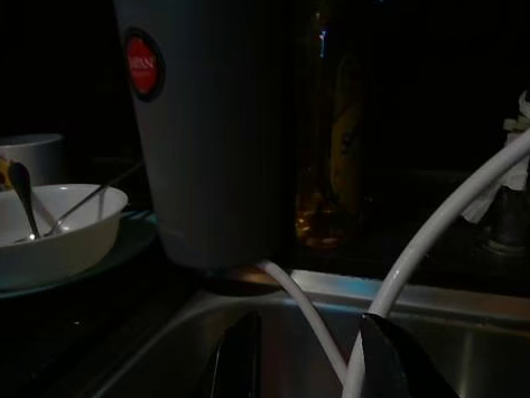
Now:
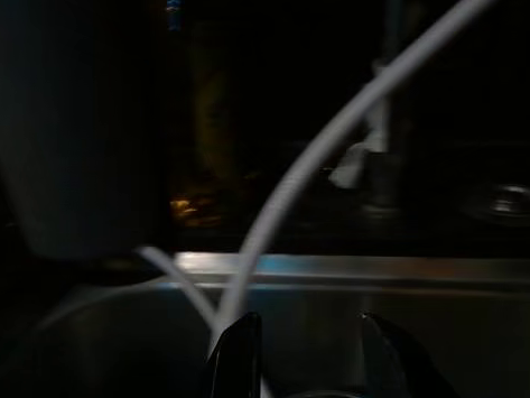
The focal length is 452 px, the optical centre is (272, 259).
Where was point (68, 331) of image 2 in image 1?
[192, 334]
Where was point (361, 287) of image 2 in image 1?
[482, 325]
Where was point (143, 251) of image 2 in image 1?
[263, 266]
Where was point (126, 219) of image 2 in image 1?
[253, 234]
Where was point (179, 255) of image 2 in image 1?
[297, 272]
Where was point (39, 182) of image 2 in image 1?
[183, 195]
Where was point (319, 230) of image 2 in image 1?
[440, 262]
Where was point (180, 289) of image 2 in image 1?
[297, 306]
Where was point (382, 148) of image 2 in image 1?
[522, 186]
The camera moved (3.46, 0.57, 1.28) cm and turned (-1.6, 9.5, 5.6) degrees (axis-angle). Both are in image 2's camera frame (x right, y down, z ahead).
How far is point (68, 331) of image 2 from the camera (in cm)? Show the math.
Same point in image 1: (192, 334)
Lens distortion: small
Corrected for the turn = (192, 334) rotated by (1.6, -9.5, -5.6) degrees = (120, 336)
Disparity in x = 120 − 68 = 52 px
Pixels from centre = 120 − 272 = -152 px
Depth = (focal length × move right − pixels from centre × move ahead) ÷ disparity = (452 × 3.46 − (-152) × 1.28) ÷ 52 = (1563.92 − (-194.56)) ÷ 52 = 1758.48 ÷ 52 = 33.8 cm
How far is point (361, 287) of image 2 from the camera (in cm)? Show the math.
Same point in image 1: (482, 325)
Lens distortion: small
Corrected for the turn = (482, 325) rotated by (1.6, -9.5, -5.6) degrees = (401, 293)
Disparity in x = 401 − 361 = 40 px
Pixels from centre = 401 − 272 = 129 px
Depth = (focal length × move right − pixels from centre × move ahead) ÷ disparity = (452 × 3.46 − 129 × 1.28) ÷ 40 = (1563.92 − 165.12) ÷ 40 = 1398.8 ÷ 40 = 35.0 cm
